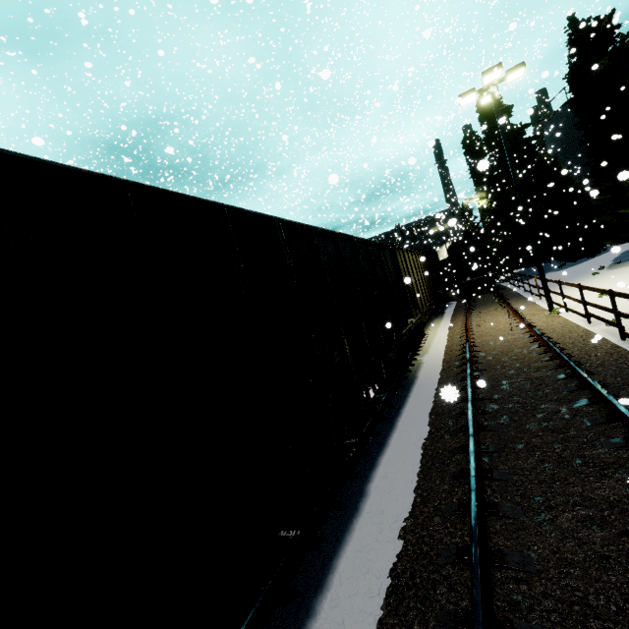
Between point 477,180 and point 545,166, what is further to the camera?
point 477,180

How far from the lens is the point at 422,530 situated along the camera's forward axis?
3.85 metres

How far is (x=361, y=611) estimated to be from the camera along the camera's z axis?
10.1ft

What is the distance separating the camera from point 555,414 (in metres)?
5.45

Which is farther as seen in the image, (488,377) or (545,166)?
(545,166)

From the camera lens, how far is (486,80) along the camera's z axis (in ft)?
40.9

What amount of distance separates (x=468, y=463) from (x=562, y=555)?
5.78ft

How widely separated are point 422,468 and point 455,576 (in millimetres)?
2091

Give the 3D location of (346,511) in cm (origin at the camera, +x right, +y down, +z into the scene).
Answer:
(45, 279, 446)

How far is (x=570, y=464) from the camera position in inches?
164

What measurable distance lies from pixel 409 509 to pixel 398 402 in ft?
12.5

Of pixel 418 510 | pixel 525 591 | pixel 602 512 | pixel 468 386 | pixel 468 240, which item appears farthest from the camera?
pixel 468 240

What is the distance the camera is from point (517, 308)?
16.0 meters

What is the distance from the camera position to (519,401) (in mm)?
6277

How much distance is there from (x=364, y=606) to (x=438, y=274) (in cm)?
2576

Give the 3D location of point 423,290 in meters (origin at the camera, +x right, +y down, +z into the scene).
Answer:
(5.58, -1.24, 16.16)

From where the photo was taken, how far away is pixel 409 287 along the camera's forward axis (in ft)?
41.8

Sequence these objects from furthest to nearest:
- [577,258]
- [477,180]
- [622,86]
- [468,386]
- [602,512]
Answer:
1. [477,180]
2. [577,258]
3. [622,86]
4. [468,386]
5. [602,512]

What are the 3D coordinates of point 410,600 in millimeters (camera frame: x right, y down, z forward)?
(928, 2774, 3045)

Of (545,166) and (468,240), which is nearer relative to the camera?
(545,166)

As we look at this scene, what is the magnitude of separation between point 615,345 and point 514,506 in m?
6.91

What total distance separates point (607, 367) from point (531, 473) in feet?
13.8

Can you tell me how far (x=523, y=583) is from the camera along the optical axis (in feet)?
9.37
